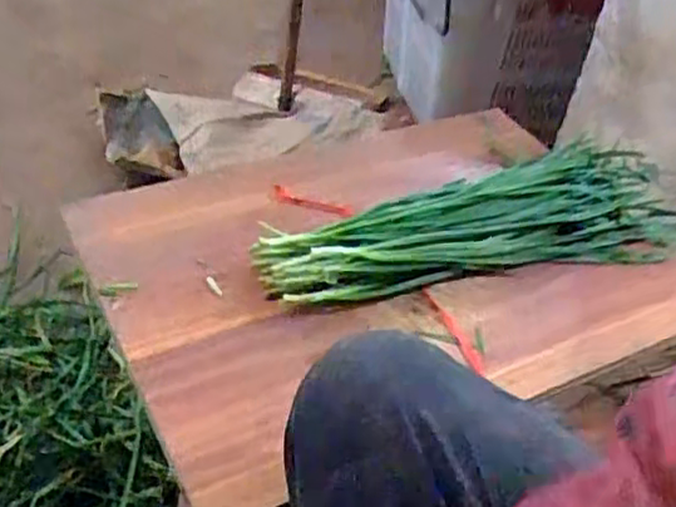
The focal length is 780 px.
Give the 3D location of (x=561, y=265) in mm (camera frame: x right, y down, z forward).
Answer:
(214, 11, 753)

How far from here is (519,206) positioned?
767 millimetres

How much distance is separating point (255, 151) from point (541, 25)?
54.0 cm

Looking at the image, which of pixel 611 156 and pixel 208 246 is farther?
pixel 611 156

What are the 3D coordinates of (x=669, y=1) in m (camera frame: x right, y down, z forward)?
(0.427, -0.325, 1.015)

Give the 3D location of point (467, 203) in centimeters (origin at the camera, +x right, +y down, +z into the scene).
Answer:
(12.4, -4.7, 75.1)

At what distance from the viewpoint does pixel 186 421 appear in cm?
59.3

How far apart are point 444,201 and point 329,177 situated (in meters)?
0.161

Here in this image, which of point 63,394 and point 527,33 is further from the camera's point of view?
point 527,33

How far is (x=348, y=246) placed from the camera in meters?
0.678

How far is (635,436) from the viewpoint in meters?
0.331

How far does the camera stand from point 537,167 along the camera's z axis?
80.9 cm

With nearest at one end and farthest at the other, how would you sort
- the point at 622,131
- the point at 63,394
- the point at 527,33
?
the point at 63,394
the point at 622,131
the point at 527,33

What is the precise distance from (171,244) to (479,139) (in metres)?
0.382

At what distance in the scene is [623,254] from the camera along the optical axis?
79.4 centimetres

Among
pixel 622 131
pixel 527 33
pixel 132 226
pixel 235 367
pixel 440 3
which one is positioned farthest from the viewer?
pixel 527 33

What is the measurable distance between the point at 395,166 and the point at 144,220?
0.284 m

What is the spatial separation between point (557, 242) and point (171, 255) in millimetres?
373

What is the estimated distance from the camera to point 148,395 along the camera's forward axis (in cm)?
60.3

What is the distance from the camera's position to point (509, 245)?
745 millimetres

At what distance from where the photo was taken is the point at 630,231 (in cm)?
81.5

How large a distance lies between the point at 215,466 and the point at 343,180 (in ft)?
1.279
